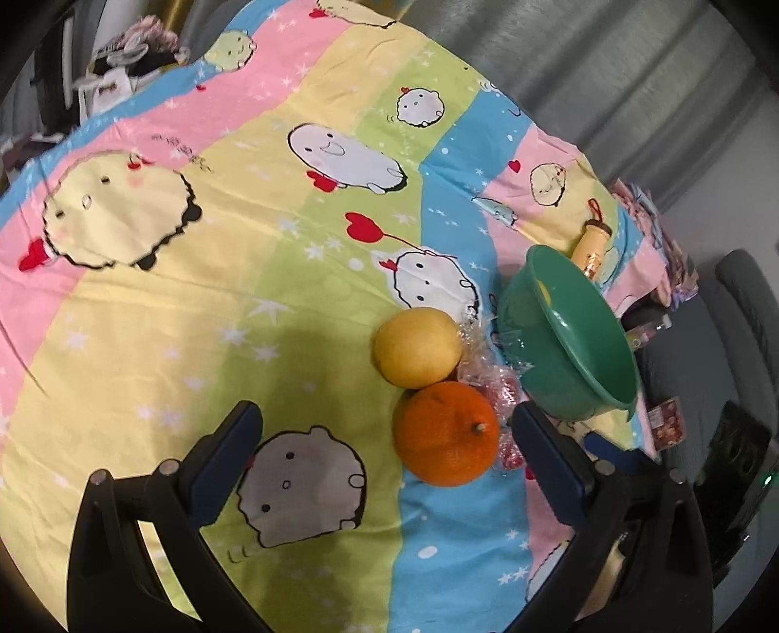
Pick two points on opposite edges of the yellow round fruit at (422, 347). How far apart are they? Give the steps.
Physical size ≈ 5.7 cm
Edge pixels: (372, 358), (460, 339)
Apparent size = sqrt((460 - 372)^2 + (358 - 339)^2) = 90 px
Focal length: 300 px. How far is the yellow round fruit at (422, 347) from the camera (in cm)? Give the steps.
Depth = focal length * physical size / apparent size = 300 * 5.7 / 90 = 19.0 cm
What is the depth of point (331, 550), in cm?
11.7
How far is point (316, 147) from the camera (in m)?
0.314
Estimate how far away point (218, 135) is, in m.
0.237
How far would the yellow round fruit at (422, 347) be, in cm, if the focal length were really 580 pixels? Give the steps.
Depth = focal length * physical size / apparent size = 580 * 5.7 / 90 = 36.7 cm
